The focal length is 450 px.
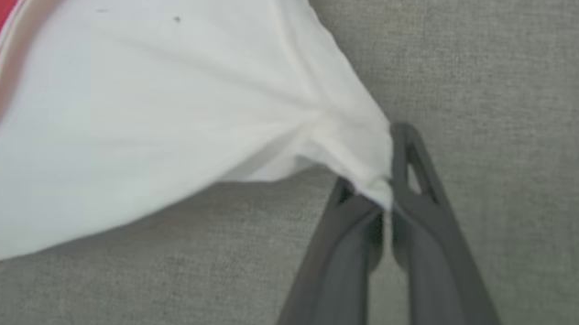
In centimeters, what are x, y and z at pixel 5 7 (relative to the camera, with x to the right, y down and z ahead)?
(-11.5, -6.4, 19.8)

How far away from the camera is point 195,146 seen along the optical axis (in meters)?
0.149

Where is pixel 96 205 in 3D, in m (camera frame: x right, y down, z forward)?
(-0.064, 0.014, 0.169)

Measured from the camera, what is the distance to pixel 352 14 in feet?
0.572

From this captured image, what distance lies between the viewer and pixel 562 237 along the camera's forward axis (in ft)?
0.466

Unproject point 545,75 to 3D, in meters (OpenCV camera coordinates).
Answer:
(0.094, -0.032, 0.149)

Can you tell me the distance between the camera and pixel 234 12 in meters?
0.150

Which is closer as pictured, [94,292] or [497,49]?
[497,49]

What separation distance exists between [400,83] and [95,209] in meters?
0.116

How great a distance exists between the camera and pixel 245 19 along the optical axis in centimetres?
14.7

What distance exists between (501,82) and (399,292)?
0.085 meters

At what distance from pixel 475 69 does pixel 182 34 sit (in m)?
0.106

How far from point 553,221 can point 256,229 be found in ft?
0.355

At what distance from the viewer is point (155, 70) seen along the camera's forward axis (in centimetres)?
15.9

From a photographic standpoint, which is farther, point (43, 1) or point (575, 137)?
point (43, 1)

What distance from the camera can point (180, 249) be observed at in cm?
18.5

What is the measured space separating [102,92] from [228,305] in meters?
0.088

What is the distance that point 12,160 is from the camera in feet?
0.581

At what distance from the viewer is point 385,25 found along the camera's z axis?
6.69 inches

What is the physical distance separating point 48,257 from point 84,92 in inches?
2.89

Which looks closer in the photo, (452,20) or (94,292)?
(452,20)
